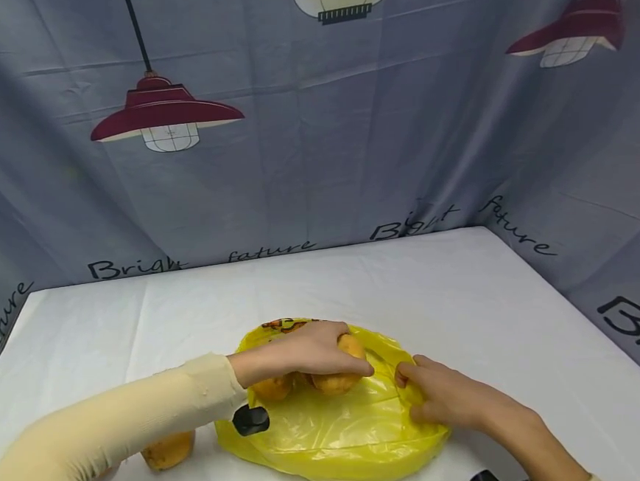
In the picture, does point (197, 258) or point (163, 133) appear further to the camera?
point (197, 258)

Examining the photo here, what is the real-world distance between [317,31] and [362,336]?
0.461 metres

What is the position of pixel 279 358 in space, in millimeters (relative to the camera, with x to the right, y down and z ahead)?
(-45, 142, 381)

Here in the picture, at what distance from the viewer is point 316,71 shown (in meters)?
0.444

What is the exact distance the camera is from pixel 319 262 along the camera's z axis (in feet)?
2.489

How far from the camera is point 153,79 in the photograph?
392mm

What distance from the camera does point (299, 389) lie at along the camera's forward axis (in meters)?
0.529

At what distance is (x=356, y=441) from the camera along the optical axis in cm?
49.0

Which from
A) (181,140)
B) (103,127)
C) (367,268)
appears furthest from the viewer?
(367,268)

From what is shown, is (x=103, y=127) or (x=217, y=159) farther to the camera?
(x=217, y=159)

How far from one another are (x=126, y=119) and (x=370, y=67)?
1.067 feet

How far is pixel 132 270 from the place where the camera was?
669 millimetres

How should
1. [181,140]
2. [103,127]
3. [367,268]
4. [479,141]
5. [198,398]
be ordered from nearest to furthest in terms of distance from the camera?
[198,398]
[103,127]
[181,140]
[479,141]
[367,268]

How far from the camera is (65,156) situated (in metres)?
0.442

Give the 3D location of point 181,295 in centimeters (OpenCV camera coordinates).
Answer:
(-27.3, 12.3, 66.2)

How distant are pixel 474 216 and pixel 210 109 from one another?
0.651m

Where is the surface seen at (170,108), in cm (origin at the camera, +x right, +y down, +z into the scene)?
(-19.2, -19.2, 42.4)

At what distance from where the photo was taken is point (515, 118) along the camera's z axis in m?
0.661

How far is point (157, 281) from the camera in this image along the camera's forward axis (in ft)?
2.230

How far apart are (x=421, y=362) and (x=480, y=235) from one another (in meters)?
0.429

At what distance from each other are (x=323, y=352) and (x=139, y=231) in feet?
1.339

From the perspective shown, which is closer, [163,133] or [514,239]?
[163,133]

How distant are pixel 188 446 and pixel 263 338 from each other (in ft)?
0.597
